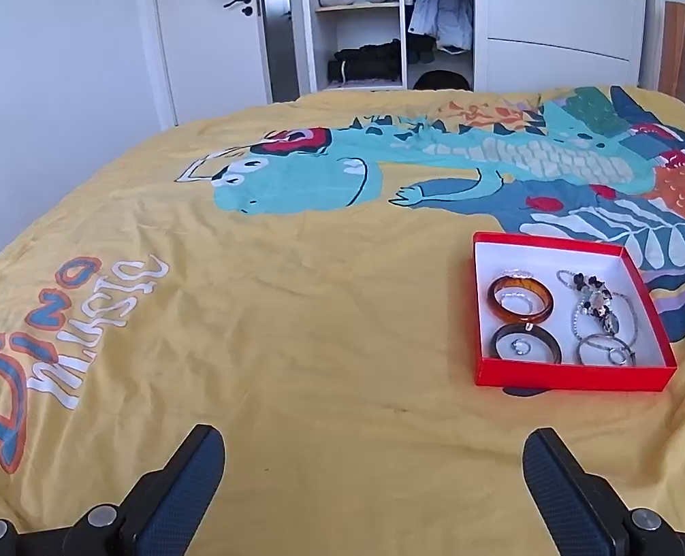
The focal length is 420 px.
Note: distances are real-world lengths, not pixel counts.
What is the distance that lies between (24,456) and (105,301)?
0.251 m

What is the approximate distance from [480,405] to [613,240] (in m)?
0.366

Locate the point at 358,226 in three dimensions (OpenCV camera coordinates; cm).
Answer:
(2.2, -7.4, 60.0)

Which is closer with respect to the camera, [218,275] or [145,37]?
[218,275]

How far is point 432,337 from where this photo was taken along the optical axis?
413 mm

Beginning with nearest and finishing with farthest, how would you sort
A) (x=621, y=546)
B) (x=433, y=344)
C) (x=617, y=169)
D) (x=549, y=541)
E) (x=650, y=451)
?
1. (x=621, y=546)
2. (x=549, y=541)
3. (x=650, y=451)
4. (x=433, y=344)
5. (x=617, y=169)

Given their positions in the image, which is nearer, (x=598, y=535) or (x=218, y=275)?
(x=598, y=535)

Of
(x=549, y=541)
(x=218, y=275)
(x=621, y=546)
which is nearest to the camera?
(x=621, y=546)

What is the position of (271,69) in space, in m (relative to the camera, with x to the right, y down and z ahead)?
(-0.366, -1.047, 1.899)

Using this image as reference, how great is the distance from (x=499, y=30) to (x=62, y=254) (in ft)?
5.299

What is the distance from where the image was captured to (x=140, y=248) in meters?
0.621

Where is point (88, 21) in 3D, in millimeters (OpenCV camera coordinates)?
(-1337, -1362, 1585)

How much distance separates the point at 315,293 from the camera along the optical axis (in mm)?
496

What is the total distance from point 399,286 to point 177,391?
10.72 inches

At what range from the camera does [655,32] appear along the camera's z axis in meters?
1.154

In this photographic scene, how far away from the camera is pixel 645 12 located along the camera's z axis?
3.804 ft

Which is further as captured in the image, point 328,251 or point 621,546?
point 328,251

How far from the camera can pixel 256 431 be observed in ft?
1.121

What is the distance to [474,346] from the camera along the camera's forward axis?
395mm

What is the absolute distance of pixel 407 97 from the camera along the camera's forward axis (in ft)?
4.002

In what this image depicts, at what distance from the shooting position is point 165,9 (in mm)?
1914

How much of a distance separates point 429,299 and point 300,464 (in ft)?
0.768

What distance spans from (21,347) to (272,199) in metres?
0.469
